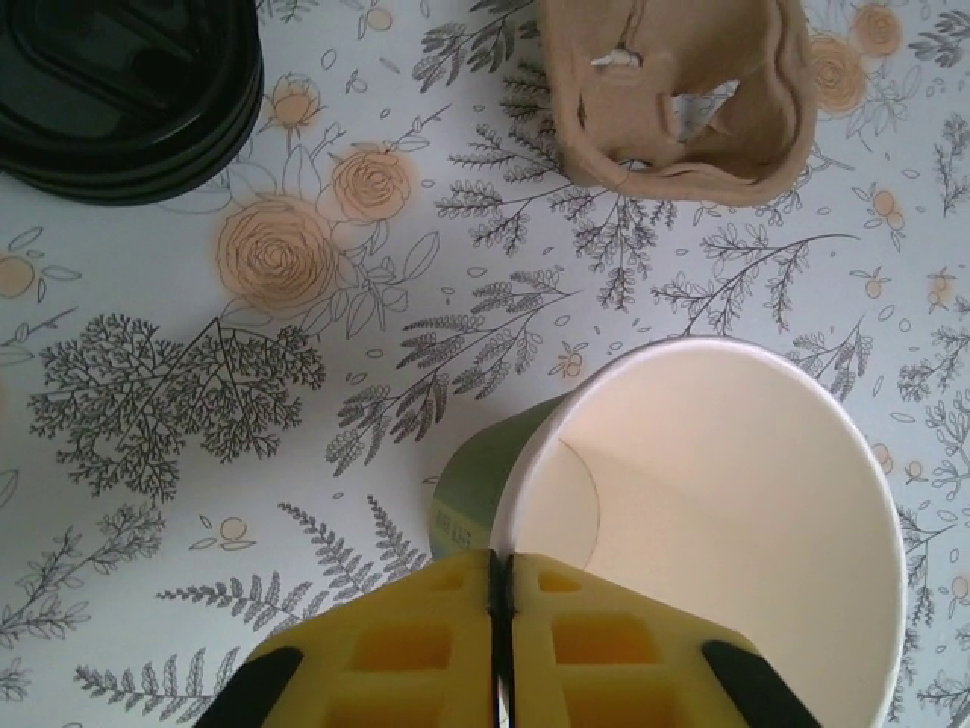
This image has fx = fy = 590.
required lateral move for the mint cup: right
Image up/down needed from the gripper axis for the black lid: up
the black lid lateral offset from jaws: left: 4.2 in
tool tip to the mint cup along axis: 2.2 in
